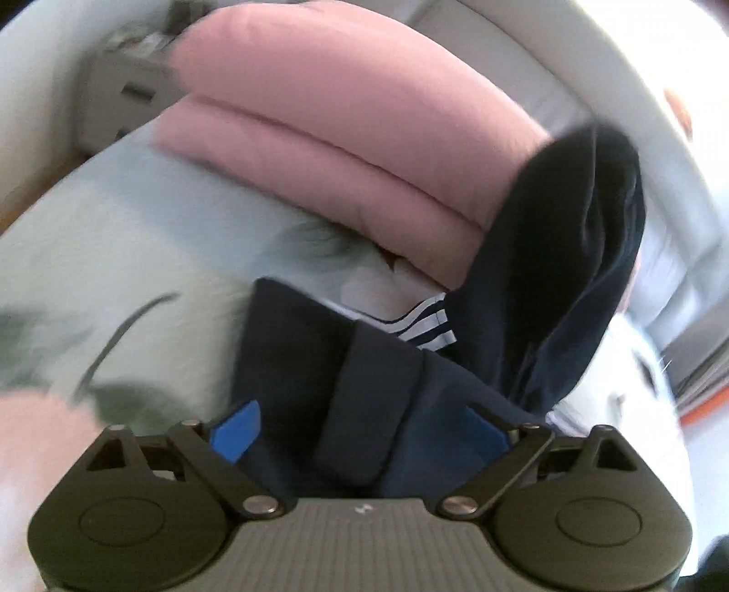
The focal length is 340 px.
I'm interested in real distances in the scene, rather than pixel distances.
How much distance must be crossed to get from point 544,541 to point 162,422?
196 millimetres

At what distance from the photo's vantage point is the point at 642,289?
951mm

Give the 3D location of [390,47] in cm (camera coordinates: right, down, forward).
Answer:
(2.9, -26.5, 25.1)

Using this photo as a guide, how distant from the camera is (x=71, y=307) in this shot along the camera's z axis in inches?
6.55

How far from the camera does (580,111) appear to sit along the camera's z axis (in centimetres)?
63.8

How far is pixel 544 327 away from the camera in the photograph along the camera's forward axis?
281 mm

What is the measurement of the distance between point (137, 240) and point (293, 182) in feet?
0.515

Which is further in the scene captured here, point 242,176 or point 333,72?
point 242,176

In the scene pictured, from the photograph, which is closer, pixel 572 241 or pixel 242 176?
pixel 572 241

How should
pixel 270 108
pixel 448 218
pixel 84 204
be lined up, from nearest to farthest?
pixel 84 204 → pixel 270 108 → pixel 448 218

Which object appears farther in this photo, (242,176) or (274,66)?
(242,176)

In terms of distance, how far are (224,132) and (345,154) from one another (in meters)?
0.123

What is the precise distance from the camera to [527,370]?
0.300 meters

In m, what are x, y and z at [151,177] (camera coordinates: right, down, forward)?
(-0.200, -0.136, 0.259)

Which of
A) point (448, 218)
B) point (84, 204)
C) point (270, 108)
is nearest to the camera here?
point (84, 204)

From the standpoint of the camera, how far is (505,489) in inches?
2.48

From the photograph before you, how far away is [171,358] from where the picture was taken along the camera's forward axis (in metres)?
0.192

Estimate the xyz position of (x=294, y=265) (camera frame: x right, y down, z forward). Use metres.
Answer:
(-0.059, -0.048, 0.293)

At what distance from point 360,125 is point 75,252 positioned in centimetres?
26.1

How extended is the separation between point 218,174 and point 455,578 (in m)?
0.365

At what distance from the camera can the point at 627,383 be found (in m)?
0.679

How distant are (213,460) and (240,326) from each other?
171 mm

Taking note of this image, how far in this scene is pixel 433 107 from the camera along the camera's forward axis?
25.4cm
